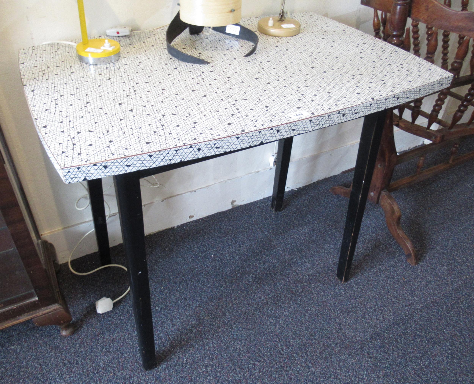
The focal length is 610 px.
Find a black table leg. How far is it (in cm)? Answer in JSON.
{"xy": [136, 261], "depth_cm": 187.5}
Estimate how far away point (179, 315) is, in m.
2.38
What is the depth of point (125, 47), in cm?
209.2
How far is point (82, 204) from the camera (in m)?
2.52
